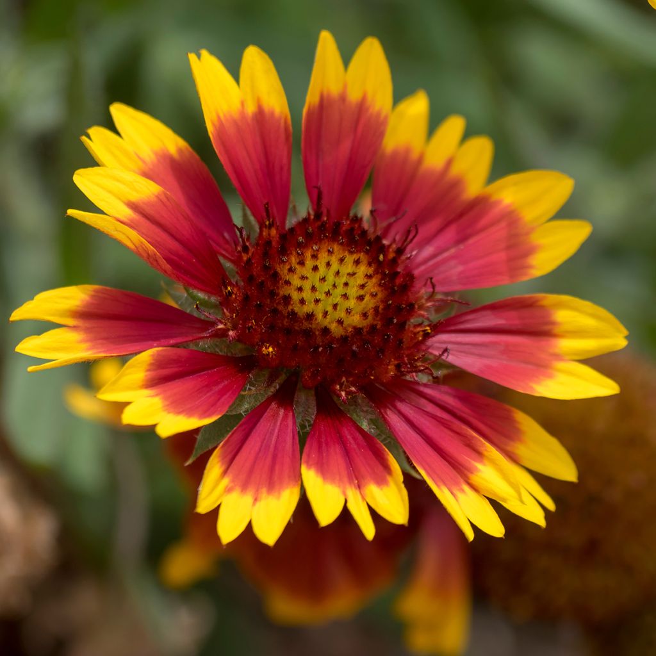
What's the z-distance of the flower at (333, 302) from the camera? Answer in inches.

It's roughly 6.3 in from the lens.

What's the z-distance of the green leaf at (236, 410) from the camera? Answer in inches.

It's roughly 5.9 in from the lens.

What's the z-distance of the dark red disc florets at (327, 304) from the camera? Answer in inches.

It's roughly 6.3 in from the lens.

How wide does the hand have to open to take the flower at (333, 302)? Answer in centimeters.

I'd put it at 6.7 cm.

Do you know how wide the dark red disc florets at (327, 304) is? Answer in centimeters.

Around 2.4 cm across.

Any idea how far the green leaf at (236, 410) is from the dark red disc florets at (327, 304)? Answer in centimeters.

Somewhere around 1.8 cm.

